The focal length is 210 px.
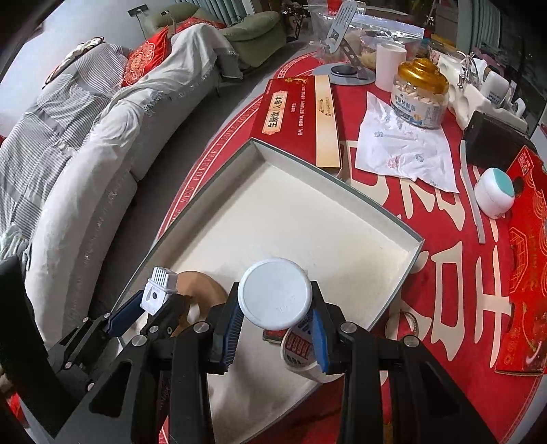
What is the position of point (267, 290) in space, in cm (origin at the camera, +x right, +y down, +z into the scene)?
(-0.4, 2.6, 9.3)

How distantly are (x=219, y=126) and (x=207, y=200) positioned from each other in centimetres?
104.0

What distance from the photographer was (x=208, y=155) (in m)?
0.314

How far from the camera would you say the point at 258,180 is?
9.36 inches

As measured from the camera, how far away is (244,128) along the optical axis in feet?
1.061

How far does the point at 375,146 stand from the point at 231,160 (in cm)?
18.8

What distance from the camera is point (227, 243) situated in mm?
218

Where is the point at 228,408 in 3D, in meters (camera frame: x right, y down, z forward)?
(-0.047, 0.174, 0.153)

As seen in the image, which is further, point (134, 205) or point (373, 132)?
point (134, 205)

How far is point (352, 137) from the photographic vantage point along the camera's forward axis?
0.875 feet

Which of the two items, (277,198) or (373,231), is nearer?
(373,231)

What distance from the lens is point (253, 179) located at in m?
0.240

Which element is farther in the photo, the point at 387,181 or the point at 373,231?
the point at 387,181

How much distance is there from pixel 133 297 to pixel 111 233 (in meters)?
0.774

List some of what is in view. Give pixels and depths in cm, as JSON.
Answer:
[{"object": "shallow cream tray", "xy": [301, 218], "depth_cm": 21.0}, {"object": "tissue", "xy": [407, 150], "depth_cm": 23.4}, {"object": "red gift box", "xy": [294, 105], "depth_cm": 29.1}, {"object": "plug", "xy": [159, 290], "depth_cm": 14.9}, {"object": "gold-lidded jar", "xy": [421, 92], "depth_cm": 20.2}, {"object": "white bottle", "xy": [275, 297], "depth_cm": 9.2}]

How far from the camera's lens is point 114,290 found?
74.9 centimetres

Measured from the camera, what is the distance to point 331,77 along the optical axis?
0.354 metres

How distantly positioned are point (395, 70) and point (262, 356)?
1.575ft
